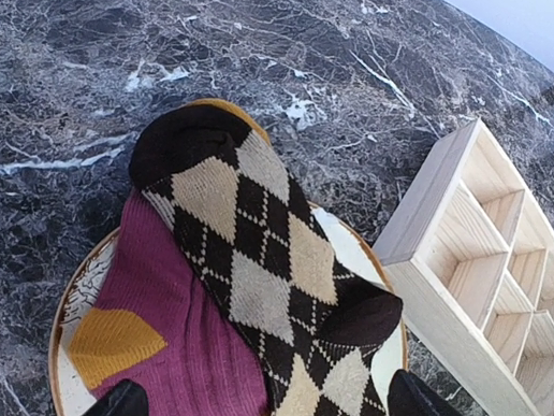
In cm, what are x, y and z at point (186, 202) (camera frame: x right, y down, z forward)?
(-4.2, -0.2, 16.9)

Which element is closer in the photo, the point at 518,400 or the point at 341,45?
the point at 518,400

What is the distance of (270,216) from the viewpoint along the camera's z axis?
189 millimetres

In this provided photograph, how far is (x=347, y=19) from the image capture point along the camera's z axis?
317 millimetres

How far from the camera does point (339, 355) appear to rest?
0.19 m

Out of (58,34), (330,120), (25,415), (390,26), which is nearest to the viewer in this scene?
(25,415)

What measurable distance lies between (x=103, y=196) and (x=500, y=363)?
0.28 m

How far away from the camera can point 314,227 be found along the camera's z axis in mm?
204

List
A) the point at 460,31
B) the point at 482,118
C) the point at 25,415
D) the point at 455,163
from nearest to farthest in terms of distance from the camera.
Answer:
the point at 25,415 < the point at 455,163 < the point at 482,118 < the point at 460,31

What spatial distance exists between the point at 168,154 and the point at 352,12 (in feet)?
0.84

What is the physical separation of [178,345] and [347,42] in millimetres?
279

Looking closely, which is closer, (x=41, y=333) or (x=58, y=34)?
(x=41, y=333)

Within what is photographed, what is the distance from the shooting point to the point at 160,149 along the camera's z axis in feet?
0.57

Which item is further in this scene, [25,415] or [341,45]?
[341,45]

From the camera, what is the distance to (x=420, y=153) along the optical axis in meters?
0.30

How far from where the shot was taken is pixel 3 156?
0.553ft

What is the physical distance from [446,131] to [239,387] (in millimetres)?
294

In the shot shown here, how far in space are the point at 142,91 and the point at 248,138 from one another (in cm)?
8.0

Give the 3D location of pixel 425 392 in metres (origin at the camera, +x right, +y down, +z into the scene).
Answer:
(0.035, 0.043, 0.075)

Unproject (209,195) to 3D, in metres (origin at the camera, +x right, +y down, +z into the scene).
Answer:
(-0.032, -0.006, 0.174)

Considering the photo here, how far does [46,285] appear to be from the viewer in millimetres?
164

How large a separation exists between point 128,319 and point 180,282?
0.106ft

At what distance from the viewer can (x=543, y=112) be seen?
0.47 m
